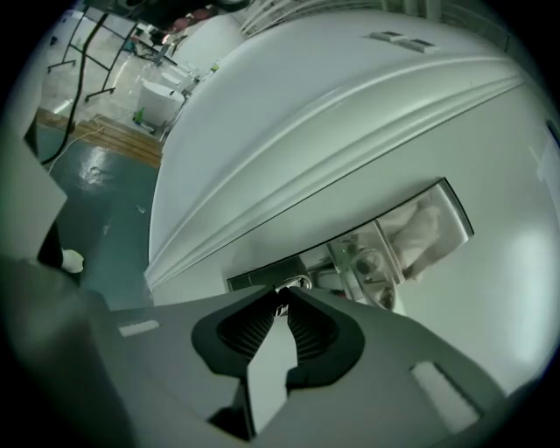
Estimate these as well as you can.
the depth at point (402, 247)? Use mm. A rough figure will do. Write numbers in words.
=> Ninety-four millimetres
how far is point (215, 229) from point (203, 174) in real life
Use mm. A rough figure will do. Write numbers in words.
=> One hundred forty-one millimetres
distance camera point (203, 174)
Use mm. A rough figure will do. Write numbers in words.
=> Two hundred seventy millimetres
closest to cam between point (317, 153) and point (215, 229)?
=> Point (317, 153)
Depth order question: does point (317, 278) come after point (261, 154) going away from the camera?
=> No
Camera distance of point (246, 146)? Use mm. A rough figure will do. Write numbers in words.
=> Two hundred twenty-two millimetres
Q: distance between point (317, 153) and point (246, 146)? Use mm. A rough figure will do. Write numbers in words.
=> One hundred forty-five millimetres
